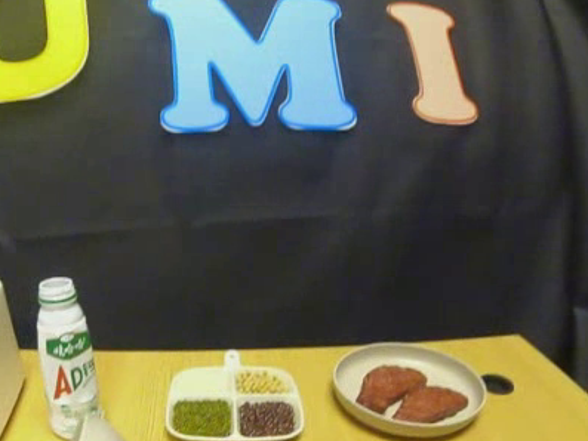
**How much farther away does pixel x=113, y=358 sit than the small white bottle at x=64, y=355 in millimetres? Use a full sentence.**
Pixel x=113, y=358 is farther from the camera than the small white bottle at x=64, y=355 by 214 millimetres.

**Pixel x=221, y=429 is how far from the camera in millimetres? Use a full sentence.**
In this image, the depth of pixel x=221, y=429 is roughly 429 millimetres.

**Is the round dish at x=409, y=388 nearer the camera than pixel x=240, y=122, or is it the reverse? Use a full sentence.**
Between the round dish at x=409, y=388 and pixel x=240, y=122, the one more in the foreground is the round dish at x=409, y=388.

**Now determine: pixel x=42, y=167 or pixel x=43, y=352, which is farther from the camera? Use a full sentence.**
Comparing pixel x=42, y=167 with pixel x=43, y=352, the object at greater depth is pixel x=42, y=167.

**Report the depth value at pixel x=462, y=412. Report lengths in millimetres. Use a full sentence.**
The depth at pixel x=462, y=412 is 478 millimetres.

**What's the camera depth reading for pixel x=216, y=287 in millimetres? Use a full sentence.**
The camera is separated from pixel x=216, y=287 by 829 millimetres.

